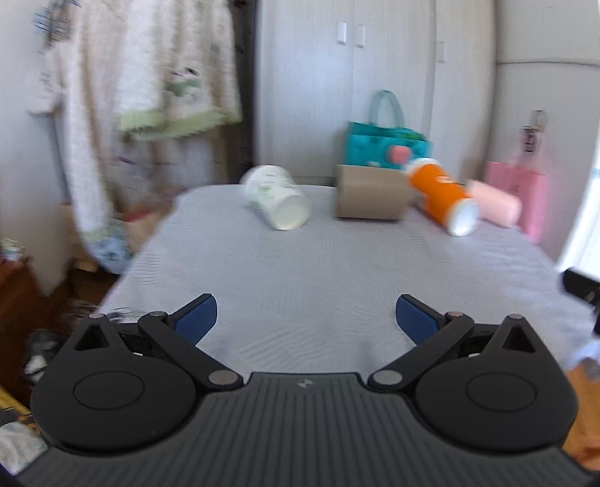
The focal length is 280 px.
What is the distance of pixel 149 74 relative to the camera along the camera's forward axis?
0.506 metres

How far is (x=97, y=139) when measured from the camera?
670 mm

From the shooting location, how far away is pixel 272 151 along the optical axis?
1065 millimetres

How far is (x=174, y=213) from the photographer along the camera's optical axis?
38.9 cm

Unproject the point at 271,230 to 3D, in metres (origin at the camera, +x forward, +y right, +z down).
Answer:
(0.362, -0.041, -0.002)

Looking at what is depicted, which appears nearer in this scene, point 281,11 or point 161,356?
point 161,356

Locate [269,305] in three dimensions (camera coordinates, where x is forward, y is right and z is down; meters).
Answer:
(0.243, -0.030, 0.065)

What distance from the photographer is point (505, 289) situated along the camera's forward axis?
0.264 metres

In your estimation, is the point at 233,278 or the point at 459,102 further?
the point at 459,102

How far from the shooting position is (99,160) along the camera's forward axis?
0.698m

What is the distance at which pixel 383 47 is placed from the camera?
880 mm

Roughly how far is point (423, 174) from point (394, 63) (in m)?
0.767

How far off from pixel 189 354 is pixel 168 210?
1040mm

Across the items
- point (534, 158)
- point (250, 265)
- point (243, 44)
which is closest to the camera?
point (250, 265)

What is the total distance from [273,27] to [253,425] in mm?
1117

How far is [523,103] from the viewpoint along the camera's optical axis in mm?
791

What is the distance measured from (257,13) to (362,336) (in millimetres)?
1096

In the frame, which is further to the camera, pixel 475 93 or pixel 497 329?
pixel 475 93

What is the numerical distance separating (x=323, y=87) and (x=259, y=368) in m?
1.010

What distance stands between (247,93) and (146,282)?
38.37 inches

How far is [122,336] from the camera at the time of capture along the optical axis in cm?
7.8

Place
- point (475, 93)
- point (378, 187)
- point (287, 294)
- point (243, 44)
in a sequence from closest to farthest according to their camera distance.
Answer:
point (287, 294)
point (378, 187)
point (475, 93)
point (243, 44)

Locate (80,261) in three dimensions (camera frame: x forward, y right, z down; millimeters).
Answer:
(1033, -1080, 143)
